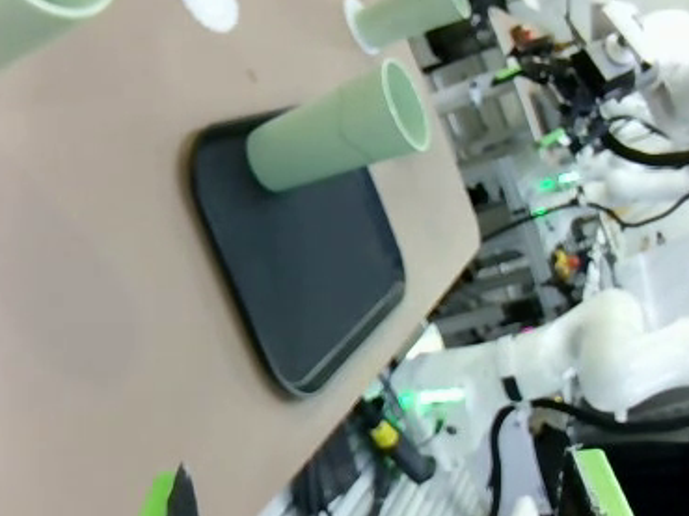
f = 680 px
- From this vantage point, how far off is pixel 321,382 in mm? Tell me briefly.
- About 626 millimetres from the camera.
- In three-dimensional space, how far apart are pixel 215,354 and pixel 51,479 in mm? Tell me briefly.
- Somewhere around 187 millimetres.
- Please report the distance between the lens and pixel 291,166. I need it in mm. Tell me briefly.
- Approximately 619 millimetres.
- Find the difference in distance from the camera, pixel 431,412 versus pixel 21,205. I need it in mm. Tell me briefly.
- Estimated 679 millimetres.
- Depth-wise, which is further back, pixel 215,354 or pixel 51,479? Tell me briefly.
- Farther: pixel 215,354
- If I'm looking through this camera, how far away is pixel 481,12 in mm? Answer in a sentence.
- I'd estimate 3156 millimetres.
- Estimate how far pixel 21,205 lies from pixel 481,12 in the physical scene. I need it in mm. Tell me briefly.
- Looks like 3124 millimetres.
